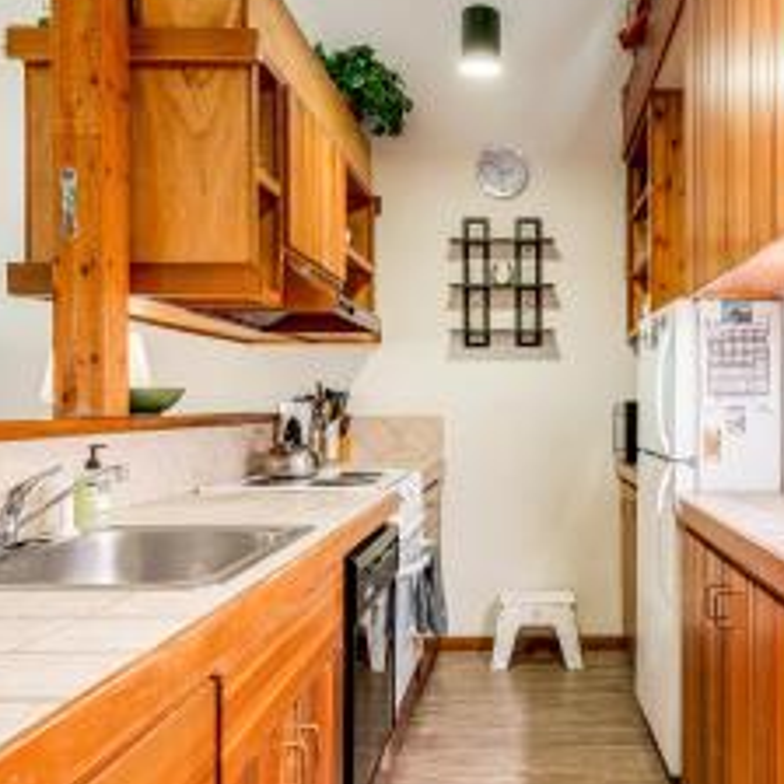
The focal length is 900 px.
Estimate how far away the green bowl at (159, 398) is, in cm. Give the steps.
Endpoints: (128, 395), (184, 395)
Actual size ≈ 18.0 cm
Apparent size = 184 - 128 = 56 px
Distance from the camera = focal length · actual size / apparent size = 900 · 18.0 / 56 = 289.3 cm
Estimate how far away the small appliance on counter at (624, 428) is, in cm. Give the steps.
Endpoints: (627, 399), (626, 465)
Actual size ≈ 28.4 cm
Apparent size = √((627 - 626)² + (465 - 399)²) = 66 px
Distance from the camera = focal length · actual size / apparent size = 900 · 28.4 / 66 = 387.3 cm
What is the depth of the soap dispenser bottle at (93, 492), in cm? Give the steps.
Endpoints: (97, 442), (88, 530)
Actual size ≈ 19.3 cm
Apparent size = √((97 - 88)² + (530 - 442)²) = 88 px
Distance from the camera = focal length · actual size / apparent size = 900 · 19.3 / 88 = 197.4 cm
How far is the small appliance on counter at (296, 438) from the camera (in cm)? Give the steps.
Endpoints: (292, 398), (292, 479)
Actual size ≈ 31.5 cm
Apparent size = 479 - 398 = 81 px
Distance from the camera = focal length · actual size / apparent size = 900 · 31.5 / 81 = 350.0 cm
